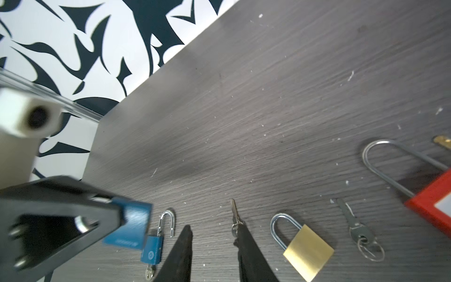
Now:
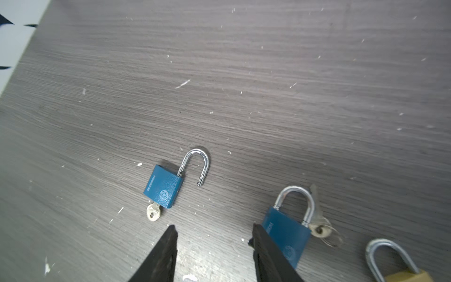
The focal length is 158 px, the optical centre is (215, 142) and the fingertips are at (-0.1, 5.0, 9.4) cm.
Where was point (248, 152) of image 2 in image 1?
[194, 196]
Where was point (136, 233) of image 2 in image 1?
out of view
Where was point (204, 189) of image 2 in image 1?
[176, 238]
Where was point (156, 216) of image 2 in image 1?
[150, 275]
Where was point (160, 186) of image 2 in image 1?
[148, 249]
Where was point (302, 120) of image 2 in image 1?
[216, 158]
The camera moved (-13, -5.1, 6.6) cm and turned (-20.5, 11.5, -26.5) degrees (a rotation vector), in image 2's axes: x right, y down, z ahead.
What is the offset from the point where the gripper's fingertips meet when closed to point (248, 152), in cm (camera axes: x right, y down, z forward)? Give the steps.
Same point in image 1: (194, 196)
Lens distortion: small
With the camera's turn undone = (194, 196) rotated by (20.5, -11.5, 26.5) degrees = (153, 118)
Parallax in x = 153 - 248 = -95 px
Pixels from centre = 153 - 215 = -62 px
Depth = (focal length × move right - pixels from centre × move ahead) / parallax = (158 × (-13) - (-62) × 6.6) / (-95) = (-2054 - (-409.2)) / (-95) = -1644.8 / (-95) = 17.3 cm
Right of the camera = (x - centre x) × depth / focal length = (248 - 215) × 17.3 / 158 = 3.6 cm
Down from the camera = (y - centre y) × depth / focal length = (152 - 142) × 17.3 / 158 = 1.1 cm
Offset = (right, down, depth) - fingertips = (3.6, 1.1, 17.3) - (-0.1, 5.0, 9.4) = (3.7, -3.9, 7.9) cm
Between the fingers? no
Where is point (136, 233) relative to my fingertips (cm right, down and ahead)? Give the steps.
Same point in image 1: out of view, so can't triangulate
Estimated depth ≈ 18.8 cm
Right of the camera ≈ -9.4 cm
Down from the camera ≈ 10.1 cm
Offset = (right, down, depth) - fingertips = (-9.4, 10.1, 18.8) - (-0.1, 5.0, 9.4) = (-9.3, 5.1, 9.4) cm
Between the fingers? no
